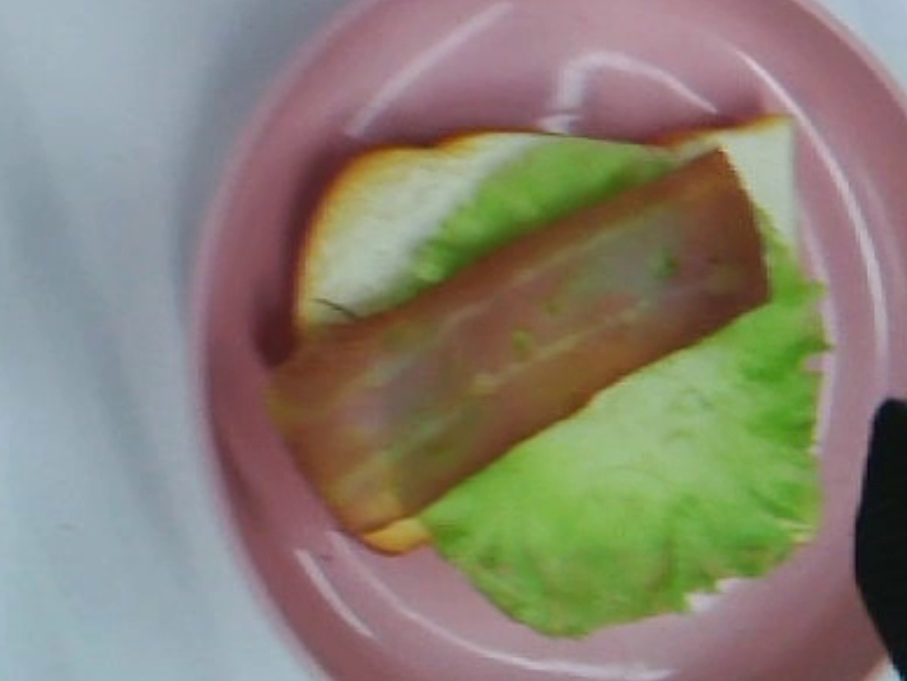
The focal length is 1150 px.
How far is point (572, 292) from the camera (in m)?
0.264
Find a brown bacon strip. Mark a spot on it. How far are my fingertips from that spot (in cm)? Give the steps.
Where the fingertips would meet: at (414, 488), depth ≈ 12.1 cm
Brown bacon strip: at (518, 332), depth ≈ 25.9 cm
Forward = object depth - fingertip depth = 25.9 - 12.1 = 13.8 cm
Right of the fingertips ≈ 2.3 cm
Down from the fingertips ≈ 0.1 cm
Straight-line distance = √(forward² + right² + down²) = √(13.8² + 2.3² + 0.1²) = 14.0 cm
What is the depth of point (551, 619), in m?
0.276
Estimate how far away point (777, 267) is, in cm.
29.1
